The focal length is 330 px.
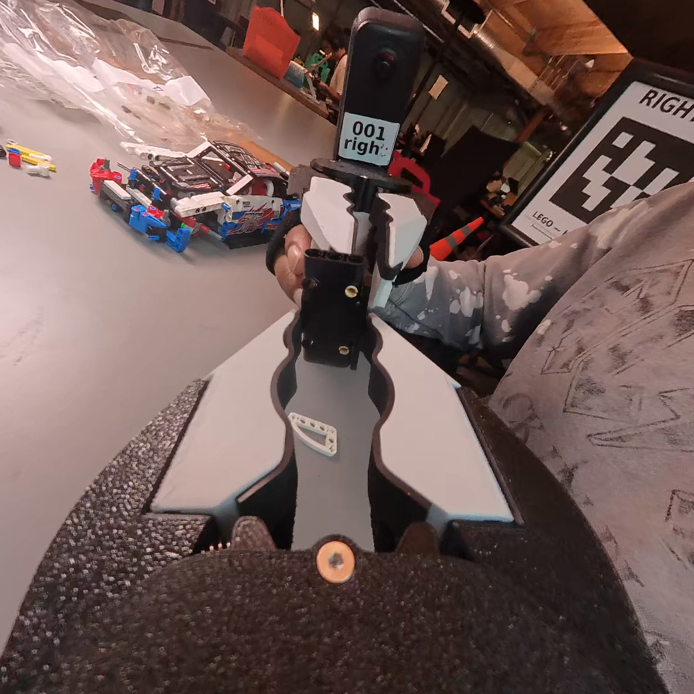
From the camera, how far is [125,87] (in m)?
0.403

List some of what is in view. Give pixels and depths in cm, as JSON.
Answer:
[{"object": "worktop", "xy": [26, 339], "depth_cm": 17.8}, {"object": "black block", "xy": [333, 310], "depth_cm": 13.0}]

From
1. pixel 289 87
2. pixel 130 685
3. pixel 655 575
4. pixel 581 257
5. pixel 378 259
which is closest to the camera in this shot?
pixel 130 685

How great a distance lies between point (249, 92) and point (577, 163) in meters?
0.934

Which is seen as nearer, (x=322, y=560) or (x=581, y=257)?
(x=322, y=560)

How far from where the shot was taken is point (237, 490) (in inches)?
2.55

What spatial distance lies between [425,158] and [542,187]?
171.97 inches

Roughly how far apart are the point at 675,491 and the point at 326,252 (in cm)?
22.4

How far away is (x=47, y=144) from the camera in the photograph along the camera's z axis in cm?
31.6

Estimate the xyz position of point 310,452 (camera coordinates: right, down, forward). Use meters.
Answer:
(-0.027, 0.074, 0.229)

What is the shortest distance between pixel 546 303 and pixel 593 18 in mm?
6153

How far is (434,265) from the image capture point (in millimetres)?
383

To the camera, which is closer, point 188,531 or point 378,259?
point 188,531

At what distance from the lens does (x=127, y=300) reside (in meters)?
0.236

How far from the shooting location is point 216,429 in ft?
0.255

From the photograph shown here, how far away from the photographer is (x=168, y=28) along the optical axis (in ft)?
3.379

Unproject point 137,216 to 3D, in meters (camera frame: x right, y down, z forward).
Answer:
(-0.184, -0.114, 0.279)

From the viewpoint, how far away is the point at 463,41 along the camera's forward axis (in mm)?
4978
